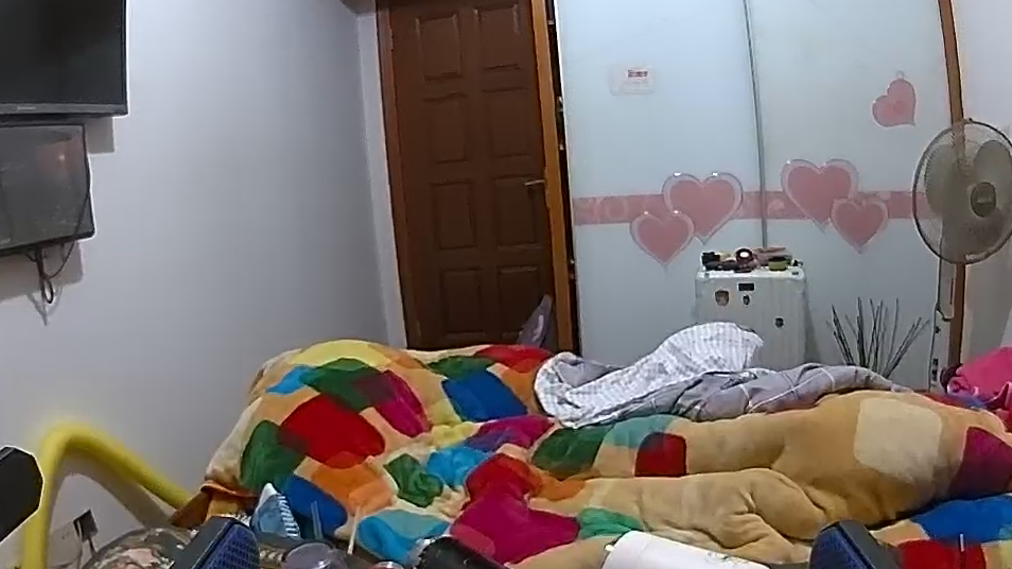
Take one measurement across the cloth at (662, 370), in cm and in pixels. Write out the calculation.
True span ≈ 45.3 cm
Edge pixels: (538, 398), (758, 350)
Apparent span = sqrt((758 - 538)^2 + (398 - 350)^2) = 225 px
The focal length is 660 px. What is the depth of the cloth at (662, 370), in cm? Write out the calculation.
Depth = focal length * true span / apparent span = 660 * 45.3 / 225 = 132.9 cm
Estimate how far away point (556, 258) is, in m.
2.334
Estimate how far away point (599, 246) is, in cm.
232.9
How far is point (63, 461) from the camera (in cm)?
127.2
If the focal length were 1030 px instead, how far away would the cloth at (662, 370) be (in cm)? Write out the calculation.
Depth = focal length * true span / apparent span = 1030 * 45.3 / 225 = 207.4 cm
